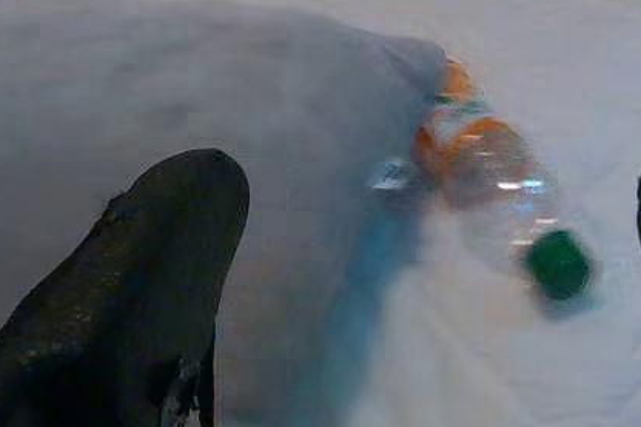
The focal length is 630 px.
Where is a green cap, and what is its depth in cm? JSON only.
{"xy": [558, 264], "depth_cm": 29.7}
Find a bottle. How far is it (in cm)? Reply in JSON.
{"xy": [506, 198], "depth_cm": 35.8}
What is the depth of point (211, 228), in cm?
8.6
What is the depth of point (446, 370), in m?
0.300
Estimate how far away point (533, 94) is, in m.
0.451
